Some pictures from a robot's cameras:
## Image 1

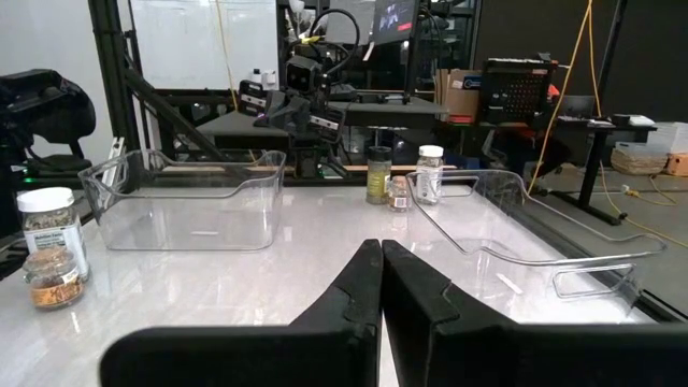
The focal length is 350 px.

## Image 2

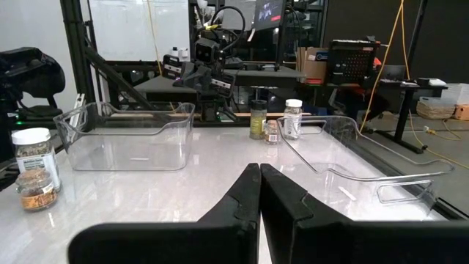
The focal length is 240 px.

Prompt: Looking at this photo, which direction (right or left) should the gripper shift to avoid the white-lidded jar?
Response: right

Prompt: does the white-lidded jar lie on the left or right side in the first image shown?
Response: left

